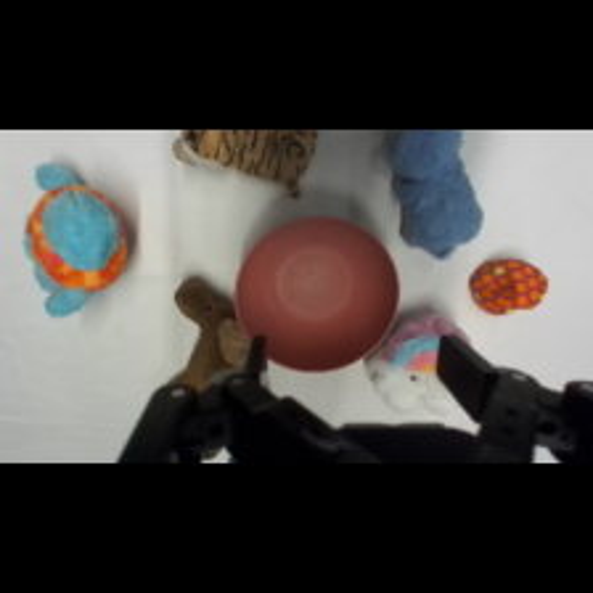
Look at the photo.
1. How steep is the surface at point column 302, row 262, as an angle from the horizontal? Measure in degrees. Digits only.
4
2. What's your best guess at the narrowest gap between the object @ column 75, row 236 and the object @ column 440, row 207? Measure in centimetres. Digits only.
27.6
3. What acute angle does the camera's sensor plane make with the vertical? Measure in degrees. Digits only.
72
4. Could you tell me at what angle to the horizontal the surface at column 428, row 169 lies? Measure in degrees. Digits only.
43
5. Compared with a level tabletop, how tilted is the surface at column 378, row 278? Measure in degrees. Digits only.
59
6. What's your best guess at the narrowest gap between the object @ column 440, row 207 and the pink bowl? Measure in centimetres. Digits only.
3.1
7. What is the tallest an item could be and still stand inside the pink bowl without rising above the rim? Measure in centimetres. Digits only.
5.3
